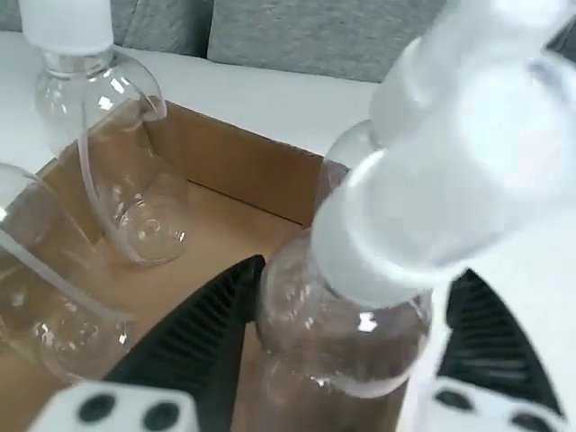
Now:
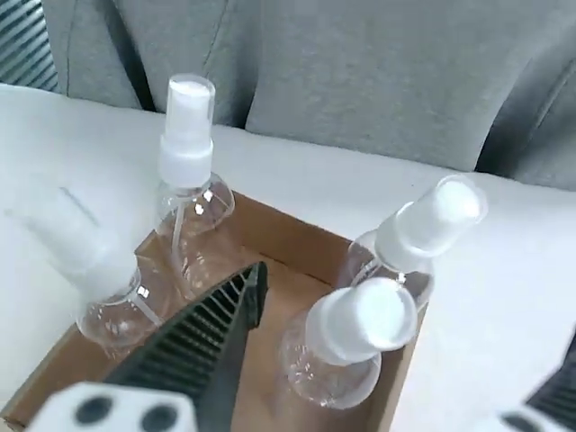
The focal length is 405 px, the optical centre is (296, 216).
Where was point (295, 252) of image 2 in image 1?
[257, 187]
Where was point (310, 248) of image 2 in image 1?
[276, 179]
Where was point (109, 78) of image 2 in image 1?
out of view
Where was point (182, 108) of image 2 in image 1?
out of view
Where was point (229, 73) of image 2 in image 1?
out of view
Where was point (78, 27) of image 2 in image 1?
out of view
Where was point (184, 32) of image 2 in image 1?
out of view
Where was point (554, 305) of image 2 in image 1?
out of view
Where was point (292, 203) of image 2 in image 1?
hidden
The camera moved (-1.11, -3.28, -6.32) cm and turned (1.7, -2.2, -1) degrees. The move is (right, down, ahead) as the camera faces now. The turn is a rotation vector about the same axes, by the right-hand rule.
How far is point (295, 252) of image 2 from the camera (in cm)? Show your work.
In image 1: (257, 187)
Lens distortion: small
Corrected for the turn = (257, 187) rotated by (-1.7, 2.2, 1) degrees = (273, 199)
Disparity in y = 199 - 252 = -53 px
Pixels from centre = 199 - 216 = -17 px
Depth = (focal length × move down - pixels from centre × move ahead) / disparity = (405 × (-3.28) - (-17) × (-6.32)) / (-53) = (-1328.4 - 107.44) / (-53) = -1435.84 / (-53) = 27.1 cm
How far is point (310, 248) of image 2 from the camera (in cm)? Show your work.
In image 1: (276, 179)
Lens distortion: small
Corrected for the turn = (276, 179) rotated by (-1.7, 2.2, 1) degrees = (292, 191)
Disparity in y = 191 - 248 = -57 px
Pixels from centre = 191 - 216 = -25 px
Depth = (focal length × move down - pixels from centre × move ahead) / disparity = (405 × (-3.28) - (-25) × (-6.32)) / (-57) = (-1328.4 - 158) / (-57) = -1486.4 / (-57) = 26.1 cm
